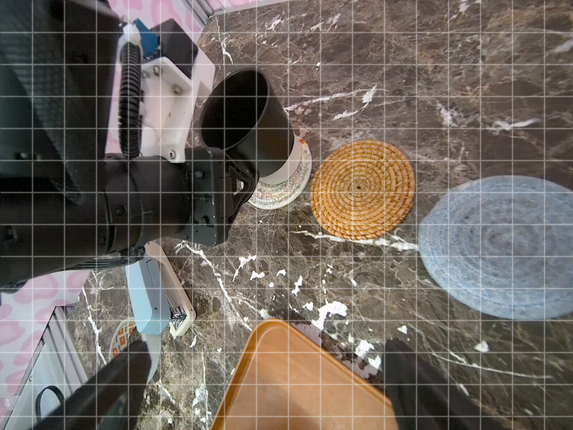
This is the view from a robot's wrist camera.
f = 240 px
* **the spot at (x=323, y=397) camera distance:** 230mm
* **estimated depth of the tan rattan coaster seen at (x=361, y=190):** 266mm
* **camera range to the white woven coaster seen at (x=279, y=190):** 308mm
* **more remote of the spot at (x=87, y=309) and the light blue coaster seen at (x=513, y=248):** the spot at (x=87, y=309)
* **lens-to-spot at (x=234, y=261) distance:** 320mm
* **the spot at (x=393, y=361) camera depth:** 91mm
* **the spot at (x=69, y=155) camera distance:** 84mm
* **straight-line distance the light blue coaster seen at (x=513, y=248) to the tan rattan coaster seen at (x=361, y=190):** 124mm
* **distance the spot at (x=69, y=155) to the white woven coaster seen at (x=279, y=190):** 236mm
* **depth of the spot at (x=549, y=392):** 179mm
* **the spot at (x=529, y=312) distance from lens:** 189mm
